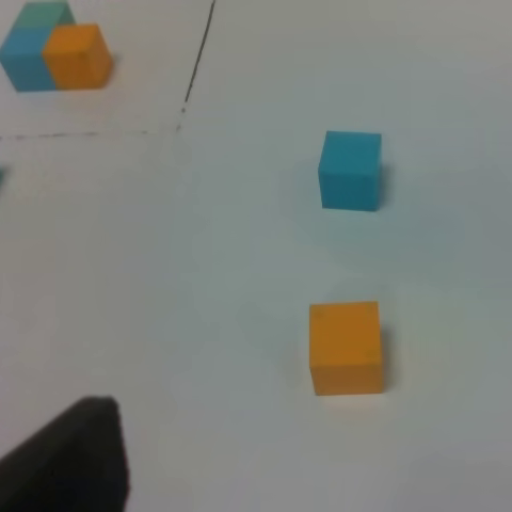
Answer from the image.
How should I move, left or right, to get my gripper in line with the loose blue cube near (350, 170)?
right

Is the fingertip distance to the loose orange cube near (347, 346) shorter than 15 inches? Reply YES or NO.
YES

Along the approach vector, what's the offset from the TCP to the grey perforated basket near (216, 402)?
no grey perforated basket in this image

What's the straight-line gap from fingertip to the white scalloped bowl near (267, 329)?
can't see any white scalloped bowl

